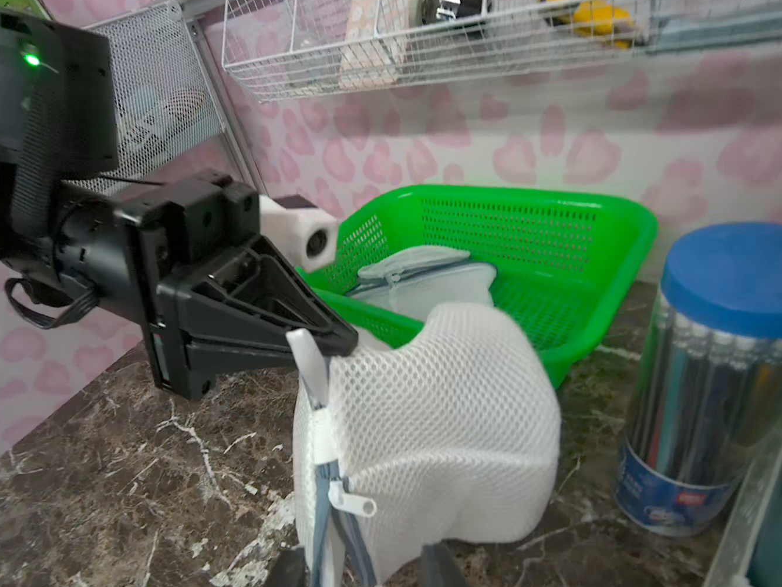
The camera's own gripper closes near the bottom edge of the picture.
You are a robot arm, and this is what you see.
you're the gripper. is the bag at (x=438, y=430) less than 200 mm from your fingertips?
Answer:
yep
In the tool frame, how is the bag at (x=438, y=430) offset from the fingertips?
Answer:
right: 37 mm, down: 28 mm, forward: 87 mm
